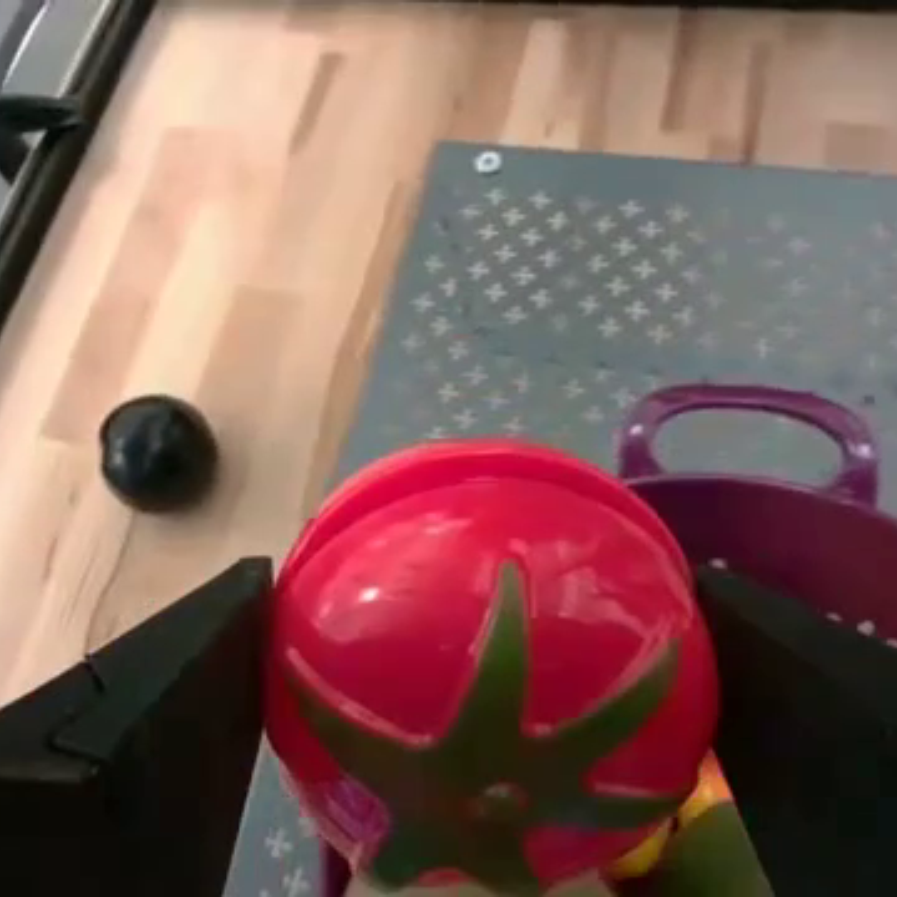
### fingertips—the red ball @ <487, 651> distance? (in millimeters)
28 millimeters.

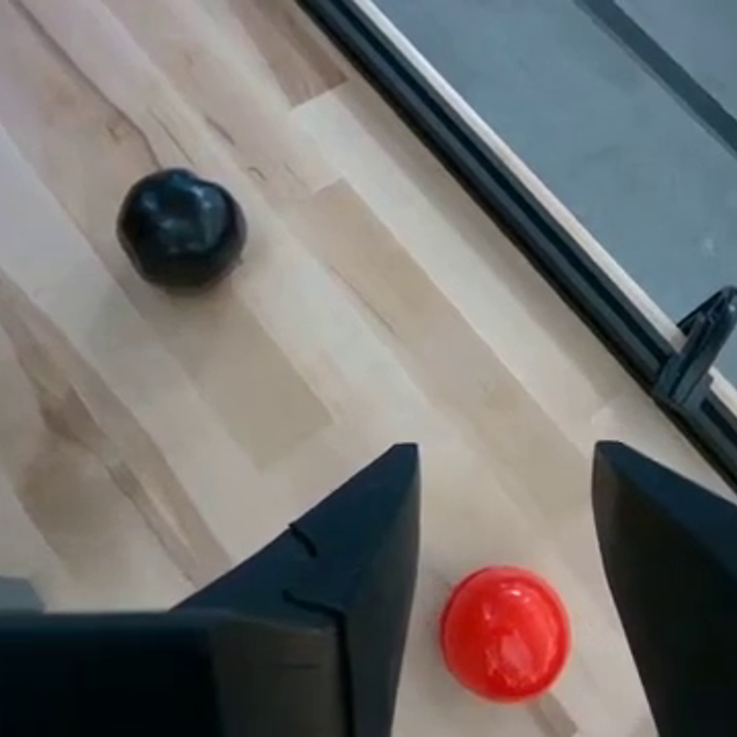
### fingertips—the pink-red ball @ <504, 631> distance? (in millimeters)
185 millimeters.

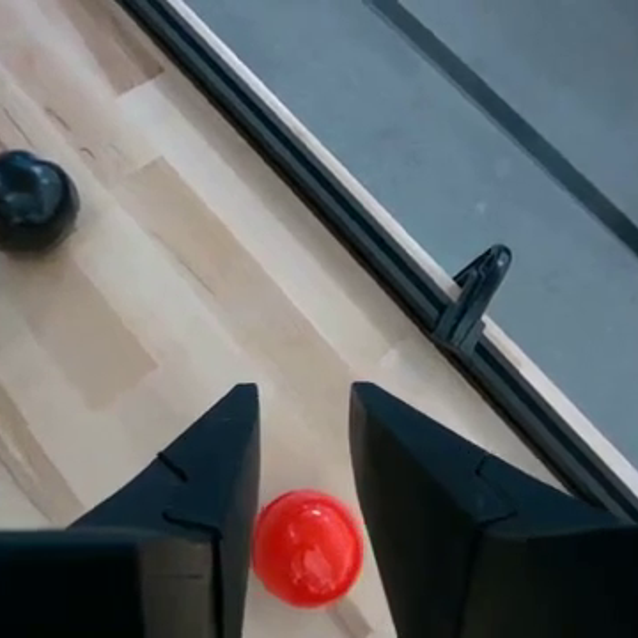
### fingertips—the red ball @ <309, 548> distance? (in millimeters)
185 millimeters.

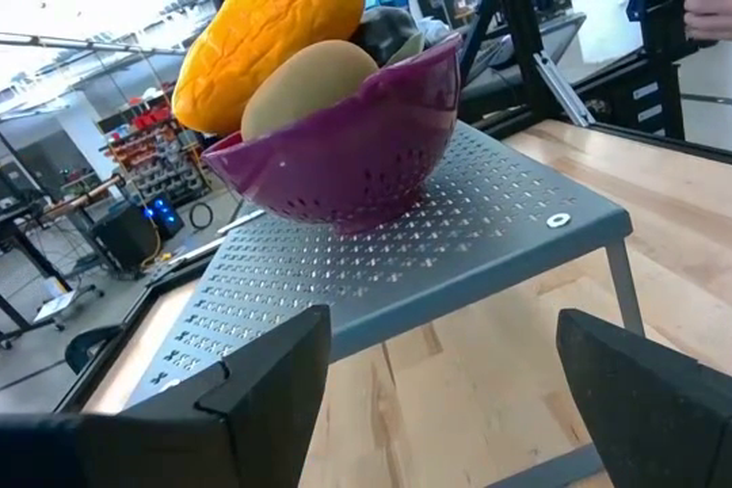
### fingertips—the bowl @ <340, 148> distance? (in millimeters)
114 millimeters.

